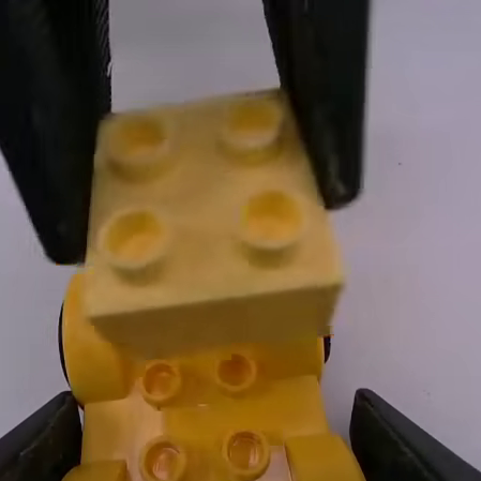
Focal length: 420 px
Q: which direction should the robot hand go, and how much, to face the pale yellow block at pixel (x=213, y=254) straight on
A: left 0.0 in, up 2.0 in
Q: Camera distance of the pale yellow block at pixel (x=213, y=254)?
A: 2.1 in
